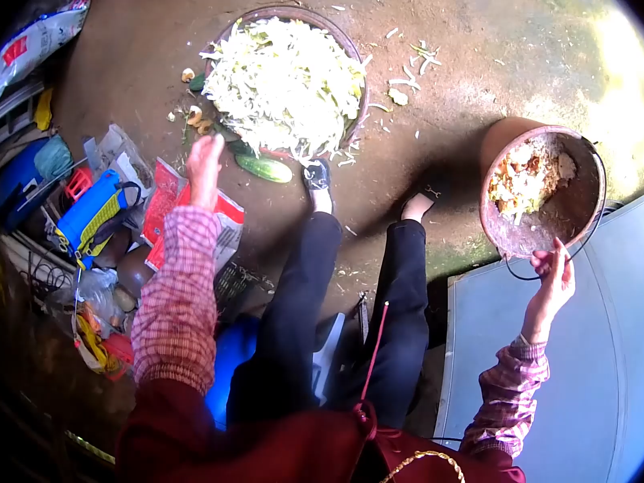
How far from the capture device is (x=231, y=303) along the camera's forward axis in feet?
4.189

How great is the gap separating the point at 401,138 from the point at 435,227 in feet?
1.079

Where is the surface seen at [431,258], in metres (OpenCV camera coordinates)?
(0.404, 0.059, 0.854)

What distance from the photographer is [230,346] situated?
1.284 m

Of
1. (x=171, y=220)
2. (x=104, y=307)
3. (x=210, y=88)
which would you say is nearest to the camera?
(x=171, y=220)

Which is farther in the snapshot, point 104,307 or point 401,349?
point 104,307

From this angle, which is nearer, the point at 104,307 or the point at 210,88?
the point at 210,88

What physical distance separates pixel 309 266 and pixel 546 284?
0.507 metres

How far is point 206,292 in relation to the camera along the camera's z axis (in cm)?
32.6

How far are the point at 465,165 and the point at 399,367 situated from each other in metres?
0.555

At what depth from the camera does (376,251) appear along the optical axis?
95.1 cm

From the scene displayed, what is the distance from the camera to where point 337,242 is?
0.725 meters

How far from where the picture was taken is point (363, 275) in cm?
106.5

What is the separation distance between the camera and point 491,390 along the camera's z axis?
27.4cm

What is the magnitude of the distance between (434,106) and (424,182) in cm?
23.6

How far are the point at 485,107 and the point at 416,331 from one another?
0.560 meters

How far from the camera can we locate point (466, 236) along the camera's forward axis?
0.750 meters

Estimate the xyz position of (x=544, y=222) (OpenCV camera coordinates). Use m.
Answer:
(0.567, -0.054, 0.444)

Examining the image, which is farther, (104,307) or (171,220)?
(104,307)

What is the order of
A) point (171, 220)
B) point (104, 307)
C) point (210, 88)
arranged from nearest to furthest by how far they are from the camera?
point (171, 220) → point (210, 88) → point (104, 307)

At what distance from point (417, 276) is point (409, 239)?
11.5 centimetres

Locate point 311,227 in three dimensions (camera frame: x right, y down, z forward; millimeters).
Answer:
(-30, -41, 713)

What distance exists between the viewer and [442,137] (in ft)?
1.857
